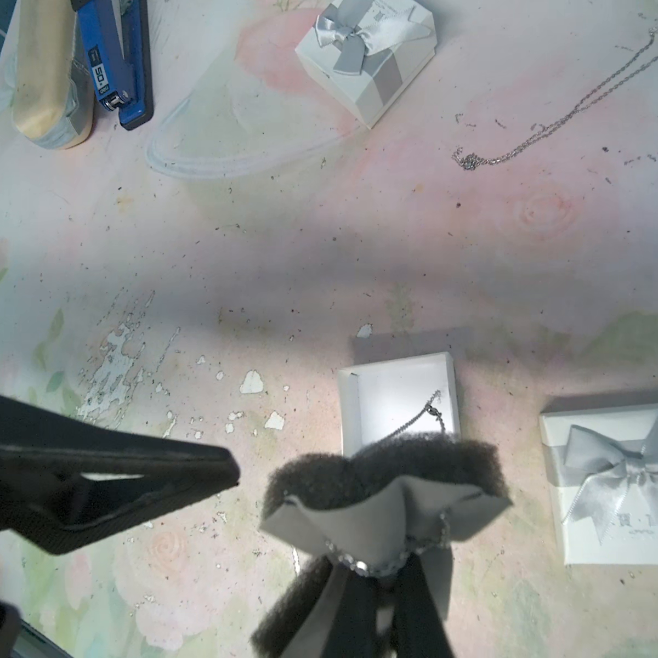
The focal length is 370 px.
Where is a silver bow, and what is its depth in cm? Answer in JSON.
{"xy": [619, 469], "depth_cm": 19.3}
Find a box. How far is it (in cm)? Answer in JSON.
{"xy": [385, 391], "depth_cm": 26.2}
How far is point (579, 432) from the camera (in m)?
0.20
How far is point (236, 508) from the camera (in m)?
0.29
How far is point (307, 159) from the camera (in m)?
0.31
